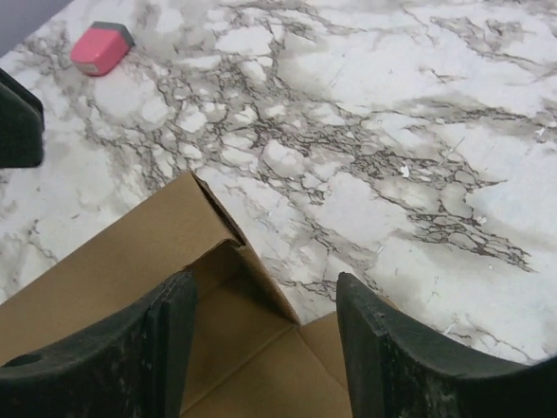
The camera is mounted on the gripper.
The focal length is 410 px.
To drag the pink eraser away from the centre of the photo, which way should it be pulled, left or right?
Left
To close up the packing gap between the gripper and the pink eraser, which direction should the pink eraser be pushed, as seen from the camera, left or right?
Right
